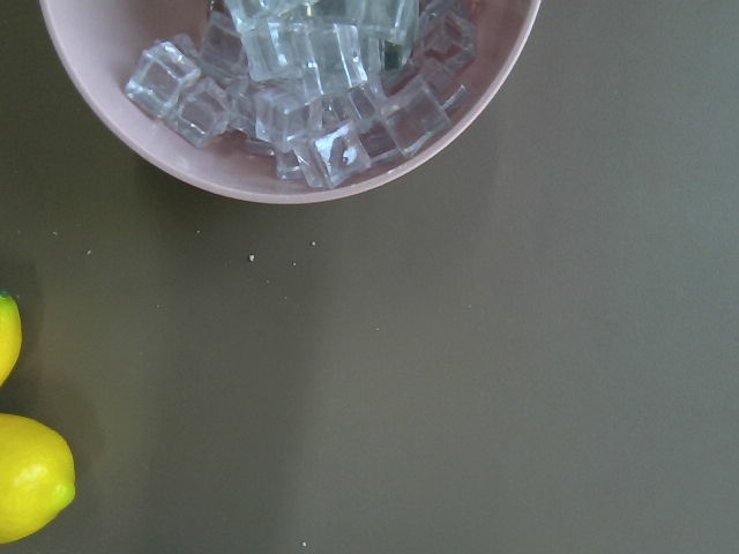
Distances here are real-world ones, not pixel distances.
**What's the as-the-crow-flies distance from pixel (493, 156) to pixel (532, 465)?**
Approx. 0.182 m.

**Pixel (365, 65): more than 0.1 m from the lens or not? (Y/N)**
Y.

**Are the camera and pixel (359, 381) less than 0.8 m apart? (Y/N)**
Y.

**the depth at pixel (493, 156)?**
Approx. 0.298 m.

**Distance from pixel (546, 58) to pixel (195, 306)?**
Approx. 0.245 m.

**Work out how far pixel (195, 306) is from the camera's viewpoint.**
Approx. 0.320 m.

